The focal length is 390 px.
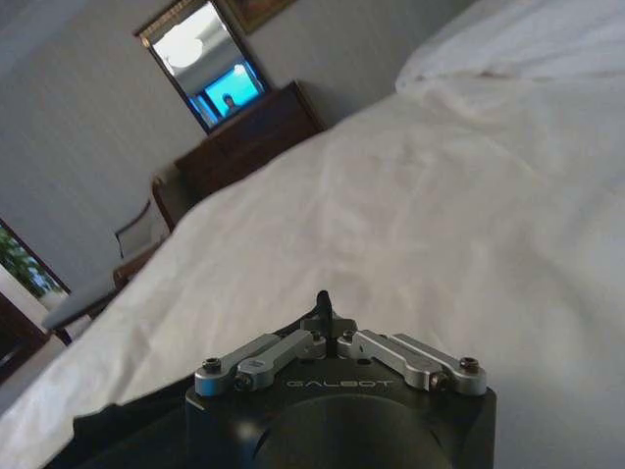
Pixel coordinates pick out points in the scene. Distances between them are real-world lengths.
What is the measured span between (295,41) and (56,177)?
8.462 ft

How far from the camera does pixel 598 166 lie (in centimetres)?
33.0

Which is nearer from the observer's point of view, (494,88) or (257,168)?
(494,88)

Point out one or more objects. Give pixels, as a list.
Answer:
- T-shirt (127,431)

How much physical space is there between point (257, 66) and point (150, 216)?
170.5 centimetres

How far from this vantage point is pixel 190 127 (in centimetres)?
343.8

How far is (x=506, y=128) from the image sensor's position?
1.648ft

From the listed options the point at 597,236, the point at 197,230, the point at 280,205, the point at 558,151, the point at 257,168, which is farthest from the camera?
the point at 257,168

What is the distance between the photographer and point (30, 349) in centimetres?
421.6

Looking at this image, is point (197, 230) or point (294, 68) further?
point (294, 68)

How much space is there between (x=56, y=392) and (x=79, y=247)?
3866 mm

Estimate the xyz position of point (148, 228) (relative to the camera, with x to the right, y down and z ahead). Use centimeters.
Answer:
(-158.6, -6.1, 370.0)

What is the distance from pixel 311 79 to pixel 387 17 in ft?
2.51

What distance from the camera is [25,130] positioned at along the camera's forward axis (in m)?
3.47

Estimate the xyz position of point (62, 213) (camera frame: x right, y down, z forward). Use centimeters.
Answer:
(-248.5, -20.9, 376.7)

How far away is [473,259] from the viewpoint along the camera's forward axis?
333mm

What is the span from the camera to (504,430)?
0.20 meters

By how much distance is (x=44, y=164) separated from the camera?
358.8 cm
